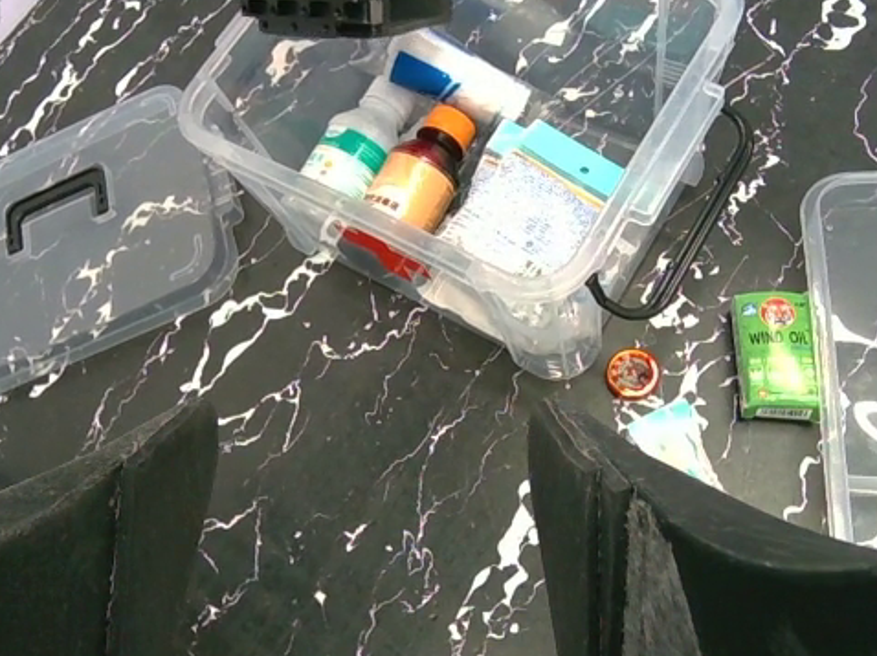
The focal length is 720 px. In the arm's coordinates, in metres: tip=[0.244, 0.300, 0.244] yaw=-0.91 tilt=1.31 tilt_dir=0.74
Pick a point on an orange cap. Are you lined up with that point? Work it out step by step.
Orange cap: pixel (443, 118)
Spot straight below the gripper: (524, 546)
Offset right in the image ≈ -0.022 m
Offset up in the image ≈ 0.227 m
Image right, in the arm's axes = (cos(yaw), sin(yaw)) = (cos(-0.91), sin(-0.91)) = (0.614, -0.790)
Image up, in the arm's axes = (-sin(yaw), cos(yaw)) = (0.790, 0.614)
Move = offset right × image right + offset up × image up = -0.022 × (0.614, -0.790) + 0.227 × (0.790, 0.614) = (0.166, 0.157) m
New position = tip + move = (0.244, 0.300) + (0.166, 0.157) = (0.410, 0.457) m
Length of the move = √(0.166² + 0.157²) = 0.228 m
Lined up (within 0.02 m)? 0.228 ≥ 0.02, so no
